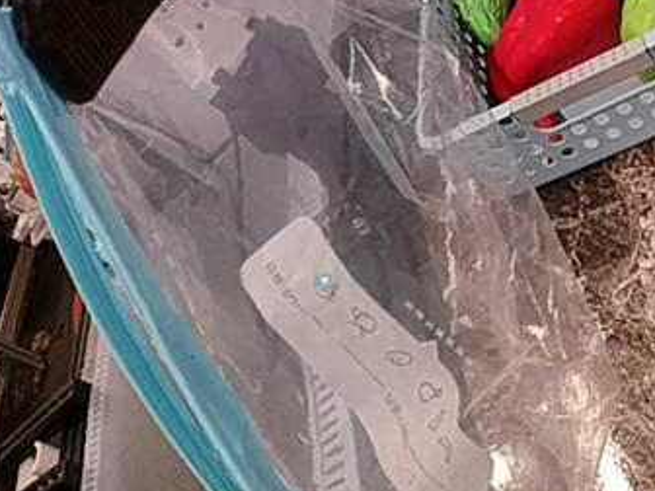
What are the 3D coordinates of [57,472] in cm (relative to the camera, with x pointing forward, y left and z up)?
(70.3, 31.5, -26.1)

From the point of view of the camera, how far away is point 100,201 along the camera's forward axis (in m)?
0.092

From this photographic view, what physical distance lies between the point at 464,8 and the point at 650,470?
33.4cm

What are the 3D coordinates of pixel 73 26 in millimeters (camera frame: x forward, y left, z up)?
(89, 37, 31)

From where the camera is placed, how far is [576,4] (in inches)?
14.30

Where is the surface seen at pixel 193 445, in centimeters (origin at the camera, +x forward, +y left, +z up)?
(9.8, 2.1, -3.0)

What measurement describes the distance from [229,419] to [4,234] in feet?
13.959

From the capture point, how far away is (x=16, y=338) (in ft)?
11.361

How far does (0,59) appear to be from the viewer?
3.12 inches

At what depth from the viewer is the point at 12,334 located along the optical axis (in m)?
3.469

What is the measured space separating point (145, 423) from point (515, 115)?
485mm

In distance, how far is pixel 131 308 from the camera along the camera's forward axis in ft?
0.313

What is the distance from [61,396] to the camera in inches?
30.69

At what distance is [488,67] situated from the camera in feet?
1.468

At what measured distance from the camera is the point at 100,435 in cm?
70.4
